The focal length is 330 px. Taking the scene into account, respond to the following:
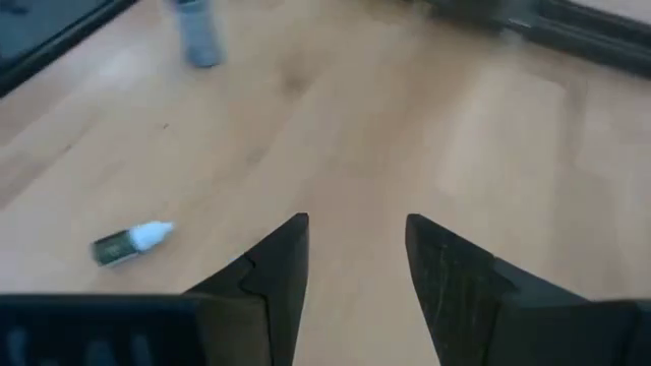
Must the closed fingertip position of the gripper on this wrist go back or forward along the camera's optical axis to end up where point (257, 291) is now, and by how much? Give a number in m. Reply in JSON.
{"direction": "back", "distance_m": 0.049}

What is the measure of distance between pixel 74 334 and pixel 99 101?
0.317 meters

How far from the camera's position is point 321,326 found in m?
0.206

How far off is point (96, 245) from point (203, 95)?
154mm

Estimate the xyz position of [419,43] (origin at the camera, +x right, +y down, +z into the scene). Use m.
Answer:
(0.104, -0.152, 0.355)

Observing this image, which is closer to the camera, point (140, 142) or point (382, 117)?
point (140, 142)

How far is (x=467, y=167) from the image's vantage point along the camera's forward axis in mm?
276

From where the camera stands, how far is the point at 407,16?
14.89 inches

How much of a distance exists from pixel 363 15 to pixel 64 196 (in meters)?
0.338

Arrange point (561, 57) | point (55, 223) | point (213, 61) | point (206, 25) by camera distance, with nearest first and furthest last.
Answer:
point (55, 223) < point (206, 25) < point (213, 61) < point (561, 57)

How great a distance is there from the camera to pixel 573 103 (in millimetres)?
324

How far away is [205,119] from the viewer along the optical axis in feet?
0.928

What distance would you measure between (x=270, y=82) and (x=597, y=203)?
0.300m

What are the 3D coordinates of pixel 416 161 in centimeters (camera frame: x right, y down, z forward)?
(7.8, -1.8, 27.5)

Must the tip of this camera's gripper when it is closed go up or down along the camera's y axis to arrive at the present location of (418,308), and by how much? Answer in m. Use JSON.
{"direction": "down", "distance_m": 0.064}

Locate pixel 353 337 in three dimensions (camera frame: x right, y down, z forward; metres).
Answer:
(0.019, 0.096, 0.204)

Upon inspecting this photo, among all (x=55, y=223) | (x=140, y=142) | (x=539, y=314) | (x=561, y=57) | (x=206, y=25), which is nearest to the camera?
(x=539, y=314)

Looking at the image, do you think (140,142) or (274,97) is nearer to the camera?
(140,142)

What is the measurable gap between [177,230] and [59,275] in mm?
76

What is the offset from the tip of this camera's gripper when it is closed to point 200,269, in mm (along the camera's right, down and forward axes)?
(-93, 40, 110)

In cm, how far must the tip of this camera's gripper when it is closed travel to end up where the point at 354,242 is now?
13.0

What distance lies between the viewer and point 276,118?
0.289 meters

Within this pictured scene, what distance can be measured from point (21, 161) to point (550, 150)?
1.435 feet

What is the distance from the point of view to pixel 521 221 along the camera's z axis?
25.4 cm

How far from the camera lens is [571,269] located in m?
0.236

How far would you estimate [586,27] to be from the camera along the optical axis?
36.1 cm

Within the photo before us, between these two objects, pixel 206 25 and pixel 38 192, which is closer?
pixel 38 192
